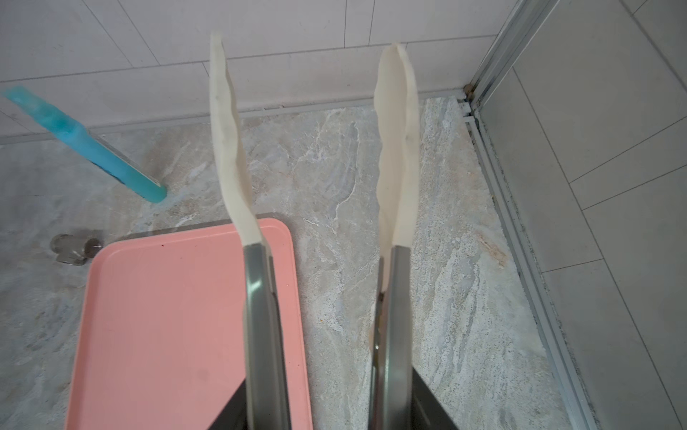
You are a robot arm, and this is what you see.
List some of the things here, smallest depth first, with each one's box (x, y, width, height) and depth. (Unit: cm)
turquoise plastic tube: [4, 86, 163, 117], 23.7 cm
pink tray: [65, 219, 247, 211], 29.8 cm
small metal object: [50, 234, 52, 32], 31.7 cm

